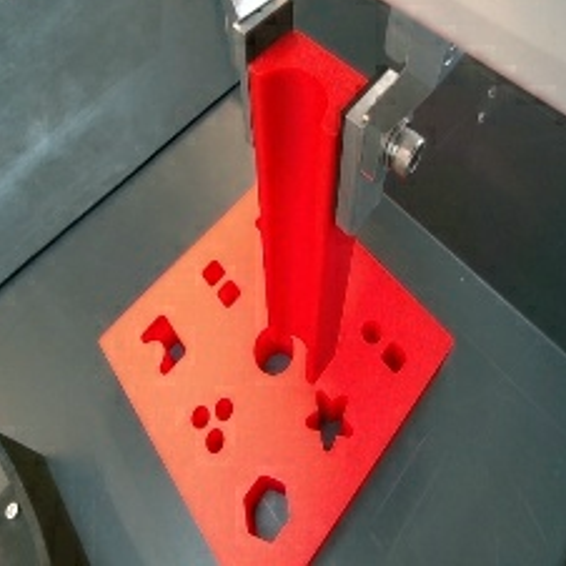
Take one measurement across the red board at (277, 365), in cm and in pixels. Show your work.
True span ≈ 24.0 cm
Edges: (150, 440), (405, 291)
Apparent span = √((405 - 150)² + (440 - 291)²) = 295 px
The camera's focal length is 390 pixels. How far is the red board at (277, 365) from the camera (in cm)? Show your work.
Depth = focal length × true span / apparent span = 390 × 24.0 / 295 = 31.7 cm
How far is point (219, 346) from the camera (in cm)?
34.7
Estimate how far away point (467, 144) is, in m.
0.36
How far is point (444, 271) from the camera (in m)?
0.42
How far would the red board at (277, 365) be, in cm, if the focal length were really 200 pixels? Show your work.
Depth = focal length × true span / apparent span = 200 × 24.0 / 295 = 16.3 cm
